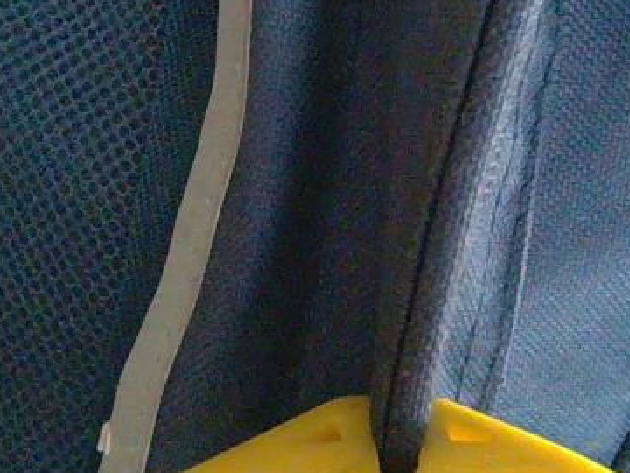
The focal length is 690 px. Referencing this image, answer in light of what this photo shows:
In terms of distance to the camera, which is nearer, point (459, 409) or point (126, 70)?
point (459, 409)

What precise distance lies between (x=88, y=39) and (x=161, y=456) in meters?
0.066

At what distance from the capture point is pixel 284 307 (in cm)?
11.3

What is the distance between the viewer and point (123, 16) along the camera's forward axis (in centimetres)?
10.7

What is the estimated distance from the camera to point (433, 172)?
0.275ft

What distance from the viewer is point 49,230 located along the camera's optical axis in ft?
0.371

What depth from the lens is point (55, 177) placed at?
0.368 ft

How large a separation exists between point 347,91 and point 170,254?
0.037m

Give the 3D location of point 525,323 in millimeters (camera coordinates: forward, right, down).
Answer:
(100, 31, 13)

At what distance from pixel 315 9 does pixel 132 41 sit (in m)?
0.029

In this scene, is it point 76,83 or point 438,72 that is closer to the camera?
point 438,72

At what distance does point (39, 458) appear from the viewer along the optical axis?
117 mm

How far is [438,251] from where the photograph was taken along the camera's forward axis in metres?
0.083

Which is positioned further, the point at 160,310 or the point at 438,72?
the point at 160,310

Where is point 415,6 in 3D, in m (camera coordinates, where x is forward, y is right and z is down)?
(0.094, 0.014, -0.032)

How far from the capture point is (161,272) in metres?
0.113

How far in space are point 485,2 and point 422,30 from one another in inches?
0.47

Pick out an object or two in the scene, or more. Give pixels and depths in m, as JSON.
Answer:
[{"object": "coarse-woven navy backpack", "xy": [25, 112], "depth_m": 0.111}]
